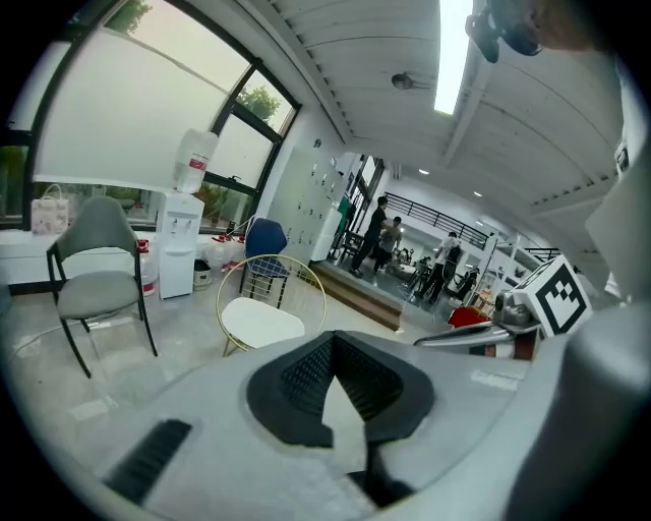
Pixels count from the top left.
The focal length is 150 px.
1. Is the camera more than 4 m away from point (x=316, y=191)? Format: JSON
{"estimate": false}
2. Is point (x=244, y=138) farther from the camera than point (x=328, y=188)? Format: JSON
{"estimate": false}
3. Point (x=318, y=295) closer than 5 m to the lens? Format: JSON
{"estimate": true}
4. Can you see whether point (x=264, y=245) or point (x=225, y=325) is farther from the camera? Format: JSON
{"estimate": "point (x=264, y=245)"}
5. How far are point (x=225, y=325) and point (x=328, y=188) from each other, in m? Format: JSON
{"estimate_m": 2.17}
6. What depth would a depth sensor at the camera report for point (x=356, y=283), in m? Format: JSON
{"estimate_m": 2.74}
